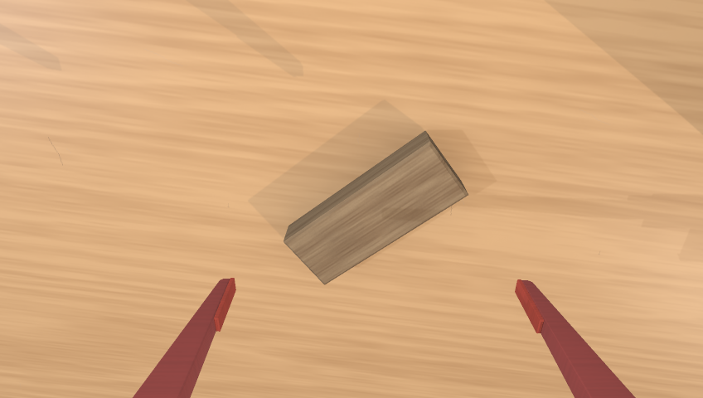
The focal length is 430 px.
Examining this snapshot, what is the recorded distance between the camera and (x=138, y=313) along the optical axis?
0.852ft

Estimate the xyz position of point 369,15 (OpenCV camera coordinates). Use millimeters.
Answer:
(8, -79, 186)

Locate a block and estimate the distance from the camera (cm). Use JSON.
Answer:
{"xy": [375, 209], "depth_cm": 20.4}

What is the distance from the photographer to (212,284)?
0.817ft

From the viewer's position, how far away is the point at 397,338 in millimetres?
263

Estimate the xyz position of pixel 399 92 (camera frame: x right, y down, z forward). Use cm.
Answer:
(2.2, -4.9, 20.0)

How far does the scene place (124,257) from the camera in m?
0.24

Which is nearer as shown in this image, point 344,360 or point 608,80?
point 608,80

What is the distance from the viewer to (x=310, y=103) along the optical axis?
0.20 m

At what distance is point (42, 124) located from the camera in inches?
8.29

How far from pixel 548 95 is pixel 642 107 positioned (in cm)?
4.4

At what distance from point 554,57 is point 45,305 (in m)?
0.31

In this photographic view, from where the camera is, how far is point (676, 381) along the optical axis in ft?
0.89

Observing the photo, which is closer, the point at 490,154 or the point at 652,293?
the point at 490,154

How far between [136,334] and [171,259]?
6.3 centimetres

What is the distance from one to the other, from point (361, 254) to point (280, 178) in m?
0.06

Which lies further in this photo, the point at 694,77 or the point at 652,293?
the point at 652,293

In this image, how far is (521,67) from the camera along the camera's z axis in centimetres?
19.3
